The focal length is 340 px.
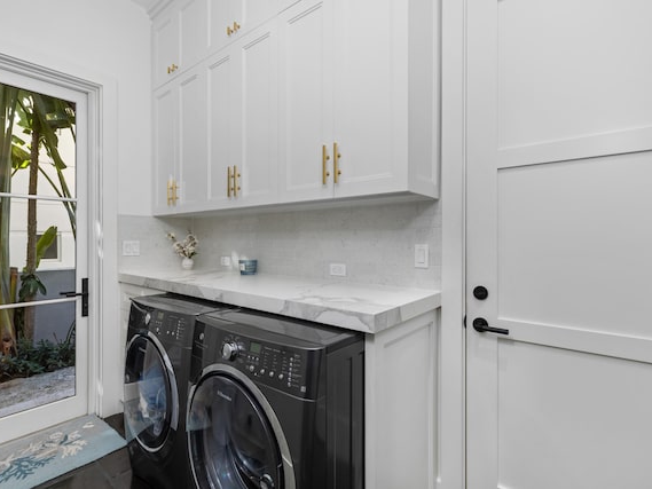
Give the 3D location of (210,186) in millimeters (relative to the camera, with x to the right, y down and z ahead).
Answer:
(-742, -374, 2191)

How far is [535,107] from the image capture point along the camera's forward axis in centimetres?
128

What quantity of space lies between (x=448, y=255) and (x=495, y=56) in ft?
2.74

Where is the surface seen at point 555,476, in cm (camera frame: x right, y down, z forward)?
(87, 88, 126)

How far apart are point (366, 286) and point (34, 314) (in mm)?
2099

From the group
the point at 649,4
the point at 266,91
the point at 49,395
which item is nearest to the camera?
the point at 649,4

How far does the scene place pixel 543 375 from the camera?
1280 millimetres

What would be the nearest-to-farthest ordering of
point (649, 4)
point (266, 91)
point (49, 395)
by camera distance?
point (649, 4)
point (266, 91)
point (49, 395)

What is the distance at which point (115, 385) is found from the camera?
2.39m

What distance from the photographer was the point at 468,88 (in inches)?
56.5

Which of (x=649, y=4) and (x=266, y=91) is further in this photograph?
(x=266, y=91)

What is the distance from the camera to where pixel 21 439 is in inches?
81.0

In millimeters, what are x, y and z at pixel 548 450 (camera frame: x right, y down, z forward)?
(844, 783, 1269)

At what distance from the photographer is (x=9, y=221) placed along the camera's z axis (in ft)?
6.81

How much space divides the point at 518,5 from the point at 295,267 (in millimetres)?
1665

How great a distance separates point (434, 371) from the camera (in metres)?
1.51

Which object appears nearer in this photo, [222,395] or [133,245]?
[222,395]

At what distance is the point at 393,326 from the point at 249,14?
1837mm

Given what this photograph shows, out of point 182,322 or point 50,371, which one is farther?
point 50,371

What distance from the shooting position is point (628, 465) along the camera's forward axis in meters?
1.12

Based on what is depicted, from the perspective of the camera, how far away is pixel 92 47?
2340mm

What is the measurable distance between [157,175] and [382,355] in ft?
7.39

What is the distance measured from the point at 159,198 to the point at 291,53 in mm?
1523
